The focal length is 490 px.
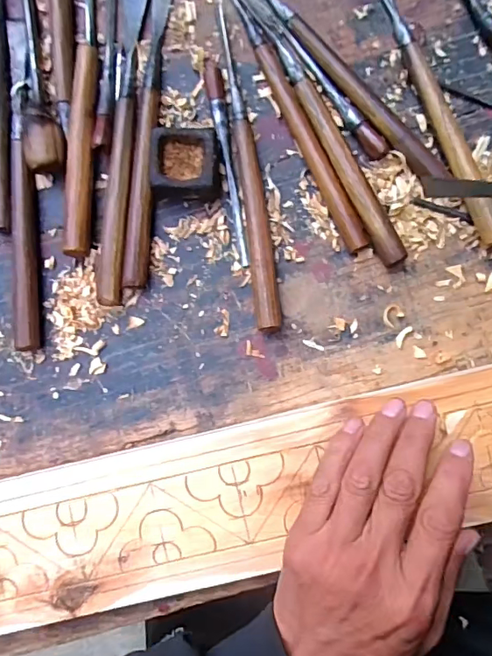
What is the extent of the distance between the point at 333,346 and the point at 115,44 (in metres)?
0.287

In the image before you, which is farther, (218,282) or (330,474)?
(218,282)

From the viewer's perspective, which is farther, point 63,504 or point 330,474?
point 63,504

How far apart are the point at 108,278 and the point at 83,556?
19.2 cm

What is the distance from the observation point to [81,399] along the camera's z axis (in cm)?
36.9

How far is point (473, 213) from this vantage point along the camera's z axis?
1.176 feet

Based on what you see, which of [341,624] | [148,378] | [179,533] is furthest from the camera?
[148,378]

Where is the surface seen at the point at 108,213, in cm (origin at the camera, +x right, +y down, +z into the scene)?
(-10.2, -8.4, 36.4)

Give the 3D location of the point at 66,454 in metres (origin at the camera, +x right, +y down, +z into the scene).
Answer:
(-0.133, 0.093, 0.364)

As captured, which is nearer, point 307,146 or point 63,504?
point 63,504

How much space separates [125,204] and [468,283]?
0.259 meters

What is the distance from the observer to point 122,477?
13.12 inches

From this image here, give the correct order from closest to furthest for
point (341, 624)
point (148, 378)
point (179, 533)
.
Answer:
point (341, 624), point (179, 533), point (148, 378)

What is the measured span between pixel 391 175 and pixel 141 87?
0.659 feet

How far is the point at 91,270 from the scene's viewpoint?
0.373 m

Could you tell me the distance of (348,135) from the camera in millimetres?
374

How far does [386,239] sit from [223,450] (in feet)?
0.613

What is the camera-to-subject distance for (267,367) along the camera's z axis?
364 millimetres

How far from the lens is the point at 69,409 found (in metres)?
0.369

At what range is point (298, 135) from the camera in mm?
370

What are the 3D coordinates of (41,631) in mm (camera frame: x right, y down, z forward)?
(-147, 218, 355)

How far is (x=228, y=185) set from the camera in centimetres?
37.4

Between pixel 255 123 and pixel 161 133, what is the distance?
0.076 m
